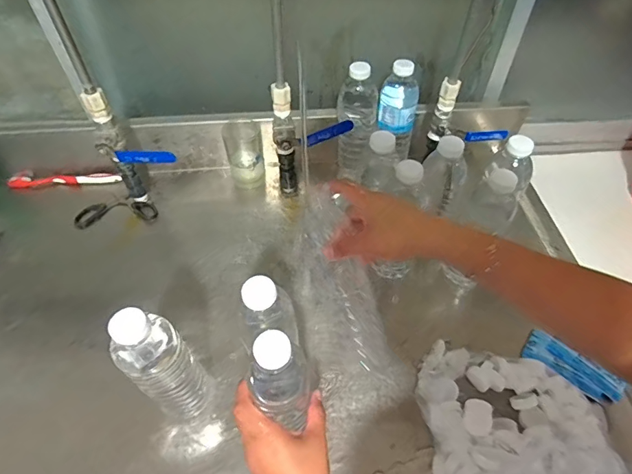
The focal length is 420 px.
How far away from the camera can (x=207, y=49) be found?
918mm

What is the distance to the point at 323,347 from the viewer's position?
574 mm

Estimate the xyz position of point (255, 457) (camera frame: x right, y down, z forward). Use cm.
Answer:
(-5.6, 20.5, 39.7)

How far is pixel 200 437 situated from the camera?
51.0 cm

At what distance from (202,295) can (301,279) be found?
0.142m

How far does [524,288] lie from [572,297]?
3.9 cm

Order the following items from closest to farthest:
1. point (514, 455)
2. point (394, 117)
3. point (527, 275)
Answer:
point (527, 275)
point (514, 455)
point (394, 117)

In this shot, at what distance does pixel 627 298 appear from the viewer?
34.7cm

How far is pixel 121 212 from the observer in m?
0.721

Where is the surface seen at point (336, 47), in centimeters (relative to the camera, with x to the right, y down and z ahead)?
(3.7, -33.6, 74.7)

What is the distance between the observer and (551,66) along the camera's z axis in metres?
0.989

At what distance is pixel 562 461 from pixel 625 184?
634 mm

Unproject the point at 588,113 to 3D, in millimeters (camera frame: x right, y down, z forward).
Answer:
(698, -318, 1043)

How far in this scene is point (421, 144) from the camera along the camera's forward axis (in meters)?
0.749

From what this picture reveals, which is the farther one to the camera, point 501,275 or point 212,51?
point 212,51

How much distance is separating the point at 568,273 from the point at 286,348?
0.846ft

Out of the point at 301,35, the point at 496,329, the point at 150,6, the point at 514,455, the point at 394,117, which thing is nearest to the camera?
the point at 514,455

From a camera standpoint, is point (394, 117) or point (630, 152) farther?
point (630, 152)

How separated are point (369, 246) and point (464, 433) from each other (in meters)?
0.253

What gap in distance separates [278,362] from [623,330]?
0.940ft

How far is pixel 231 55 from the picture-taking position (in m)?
0.939

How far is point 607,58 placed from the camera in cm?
95.2

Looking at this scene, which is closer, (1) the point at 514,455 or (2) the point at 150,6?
(1) the point at 514,455
